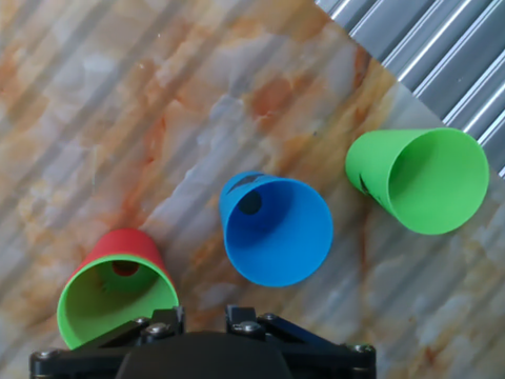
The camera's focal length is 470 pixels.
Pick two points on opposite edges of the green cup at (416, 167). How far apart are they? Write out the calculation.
Physical size: about 7.1 cm
Opposite edges: (415, 130), (419, 232)
Size in the image = sqrt((419 - 415)^2 + (232 - 130)^2) = 102 px
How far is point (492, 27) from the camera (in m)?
0.410
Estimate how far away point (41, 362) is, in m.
0.116
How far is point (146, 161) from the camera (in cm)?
38.7
